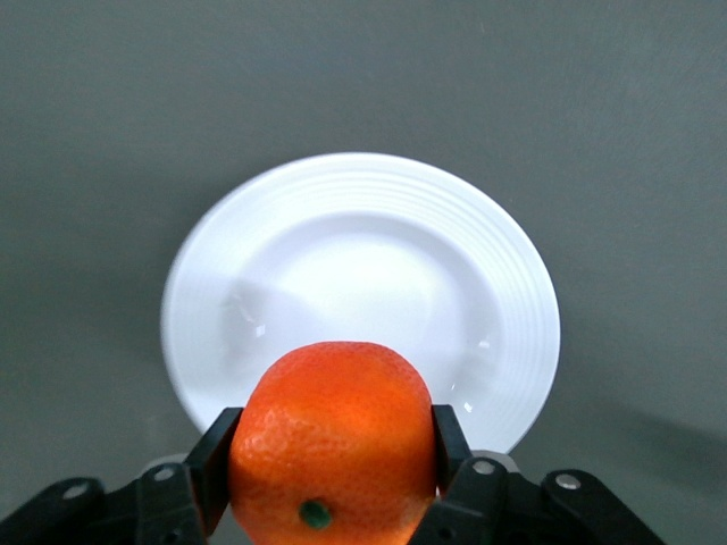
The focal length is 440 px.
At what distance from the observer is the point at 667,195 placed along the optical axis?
241 millimetres

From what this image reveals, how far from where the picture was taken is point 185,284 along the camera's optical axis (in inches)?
9.83

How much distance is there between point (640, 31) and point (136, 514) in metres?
0.280

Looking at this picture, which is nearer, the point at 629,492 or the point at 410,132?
the point at 410,132

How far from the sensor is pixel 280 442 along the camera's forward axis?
0.395 feet

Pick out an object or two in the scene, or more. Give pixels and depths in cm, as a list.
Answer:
- plate (365,284): 25.9 cm
- orange (331,444): 11.9 cm

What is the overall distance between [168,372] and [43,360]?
84 millimetres

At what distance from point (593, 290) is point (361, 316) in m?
0.139

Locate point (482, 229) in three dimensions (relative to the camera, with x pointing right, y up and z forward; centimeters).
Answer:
(6.1, 2.5, 23.4)

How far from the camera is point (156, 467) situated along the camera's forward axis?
0.113 meters

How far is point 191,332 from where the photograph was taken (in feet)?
0.861

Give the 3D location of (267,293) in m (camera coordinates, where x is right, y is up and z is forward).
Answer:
(-0.059, -0.010, 0.263)

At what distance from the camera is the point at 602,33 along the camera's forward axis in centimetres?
21.6

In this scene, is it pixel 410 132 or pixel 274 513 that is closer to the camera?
pixel 274 513

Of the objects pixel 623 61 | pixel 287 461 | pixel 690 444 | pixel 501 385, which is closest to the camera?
pixel 287 461

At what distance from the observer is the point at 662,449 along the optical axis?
11.79 inches

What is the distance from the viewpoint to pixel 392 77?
0.747 feet

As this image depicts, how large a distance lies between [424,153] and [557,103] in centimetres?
7.3
